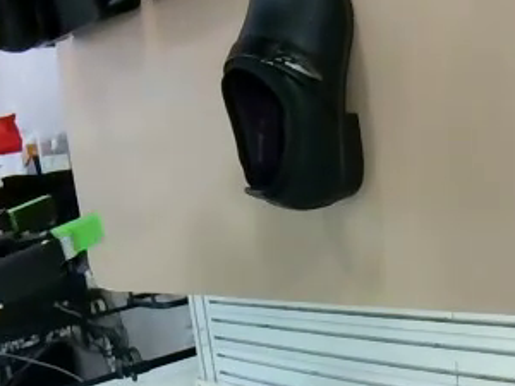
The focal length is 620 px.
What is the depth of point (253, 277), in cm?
67.7
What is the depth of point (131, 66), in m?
0.780
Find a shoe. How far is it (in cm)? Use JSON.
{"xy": [285, 71], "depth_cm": 46.7}
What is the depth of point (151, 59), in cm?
73.8
